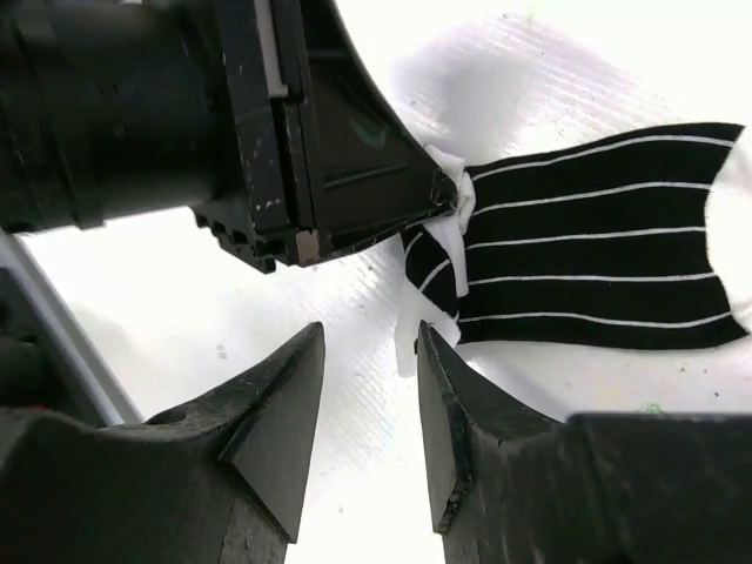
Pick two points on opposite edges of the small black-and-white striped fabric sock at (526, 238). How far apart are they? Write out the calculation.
True span ≈ 11.9 cm
Opposite edges: (403, 241), (705, 236)
Span in pixels = √((705 − 403)² + (241 − 236)²) = 302 px
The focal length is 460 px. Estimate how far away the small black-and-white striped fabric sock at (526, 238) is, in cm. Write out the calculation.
Distance = focal length × true span ÷ span in pixels = 460 × 11.9 ÷ 302 = 18.1 cm
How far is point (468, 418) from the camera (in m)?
0.075
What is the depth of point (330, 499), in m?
0.239
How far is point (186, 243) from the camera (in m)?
0.298
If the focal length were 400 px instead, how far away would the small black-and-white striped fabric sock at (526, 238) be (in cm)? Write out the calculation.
Distance = focal length × true span ÷ span in pixels = 400 × 11.9 ÷ 302 = 15.8 cm
